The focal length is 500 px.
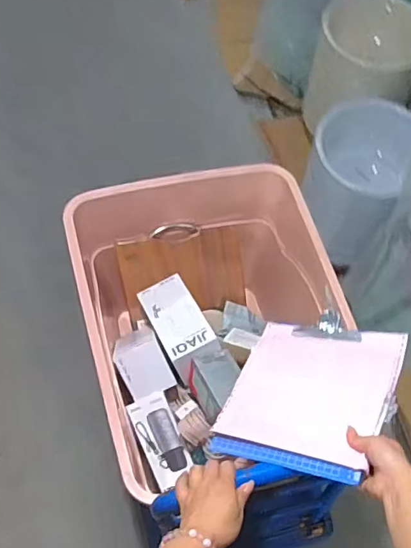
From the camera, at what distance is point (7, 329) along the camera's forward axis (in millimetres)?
1606

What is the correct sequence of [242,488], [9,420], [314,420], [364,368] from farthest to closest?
[9,420]
[364,368]
[314,420]
[242,488]

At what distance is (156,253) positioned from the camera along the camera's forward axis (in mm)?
1294

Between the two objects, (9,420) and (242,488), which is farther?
(9,420)

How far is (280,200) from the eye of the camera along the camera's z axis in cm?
123.7

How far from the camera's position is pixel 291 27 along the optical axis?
2.073 metres

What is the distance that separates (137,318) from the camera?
130.1 centimetres

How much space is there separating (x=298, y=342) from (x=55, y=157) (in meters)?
1.351

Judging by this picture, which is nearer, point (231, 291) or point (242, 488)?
point (242, 488)

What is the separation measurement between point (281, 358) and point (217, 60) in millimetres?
2068

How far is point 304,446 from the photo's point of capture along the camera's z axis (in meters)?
0.643

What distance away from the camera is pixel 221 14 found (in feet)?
8.393

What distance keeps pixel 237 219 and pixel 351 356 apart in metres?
0.571

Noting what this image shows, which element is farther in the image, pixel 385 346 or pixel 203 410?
pixel 203 410

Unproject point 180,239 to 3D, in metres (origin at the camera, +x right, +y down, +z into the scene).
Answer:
(-0.056, -0.064, 1.294)

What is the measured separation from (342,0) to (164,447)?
1.545 metres

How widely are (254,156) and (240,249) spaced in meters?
0.608

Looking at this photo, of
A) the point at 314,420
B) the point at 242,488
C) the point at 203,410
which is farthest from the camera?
the point at 203,410

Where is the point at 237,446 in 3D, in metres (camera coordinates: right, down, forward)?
(0.045, 0.242, 0.659)

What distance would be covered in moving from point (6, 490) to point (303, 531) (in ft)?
2.803

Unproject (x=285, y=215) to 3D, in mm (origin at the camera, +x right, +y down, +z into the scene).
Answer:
(188, -116, 1224)

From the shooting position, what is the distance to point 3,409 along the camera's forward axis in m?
1.460

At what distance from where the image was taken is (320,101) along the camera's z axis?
194.6cm
